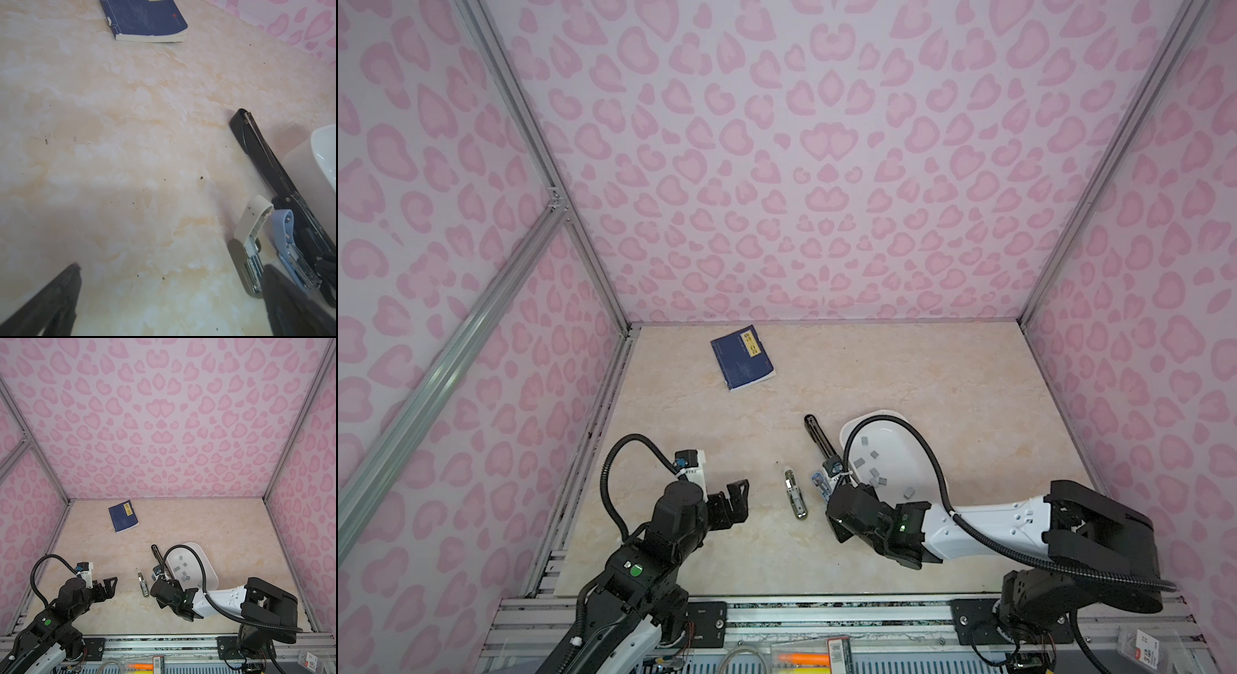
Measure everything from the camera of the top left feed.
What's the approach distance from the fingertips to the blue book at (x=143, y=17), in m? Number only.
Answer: 0.325
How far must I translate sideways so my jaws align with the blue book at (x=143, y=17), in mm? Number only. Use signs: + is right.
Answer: -39
